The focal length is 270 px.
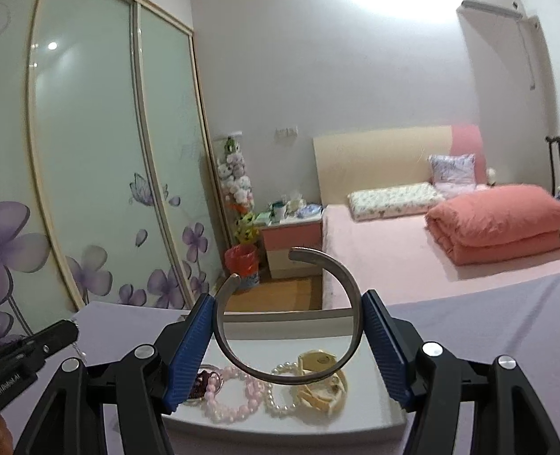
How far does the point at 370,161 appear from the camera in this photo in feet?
6.61

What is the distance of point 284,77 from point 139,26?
1227 mm

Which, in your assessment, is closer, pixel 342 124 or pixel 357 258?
pixel 357 258

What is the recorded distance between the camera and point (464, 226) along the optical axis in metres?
0.93

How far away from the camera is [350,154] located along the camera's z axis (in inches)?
80.18

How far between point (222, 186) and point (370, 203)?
1142 millimetres

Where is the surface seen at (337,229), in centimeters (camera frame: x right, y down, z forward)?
(36.0, 1.1, 169.8)

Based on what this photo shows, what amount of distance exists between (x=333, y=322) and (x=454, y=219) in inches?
37.04

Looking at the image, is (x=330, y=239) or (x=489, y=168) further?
(x=489, y=168)

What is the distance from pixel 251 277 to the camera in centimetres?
206.0

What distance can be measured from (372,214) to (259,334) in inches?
58.20

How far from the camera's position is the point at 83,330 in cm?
45.7

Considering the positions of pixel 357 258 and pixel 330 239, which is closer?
pixel 357 258

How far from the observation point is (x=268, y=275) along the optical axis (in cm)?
224.1

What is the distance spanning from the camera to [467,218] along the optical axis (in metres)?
0.95

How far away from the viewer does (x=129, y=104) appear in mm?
1283

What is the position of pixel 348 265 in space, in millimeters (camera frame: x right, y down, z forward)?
(315, 175, 1237)

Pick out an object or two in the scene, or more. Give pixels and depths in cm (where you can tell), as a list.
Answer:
- purple cloth (511, 338): 24.8 cm
- metal bangle (289, 338)
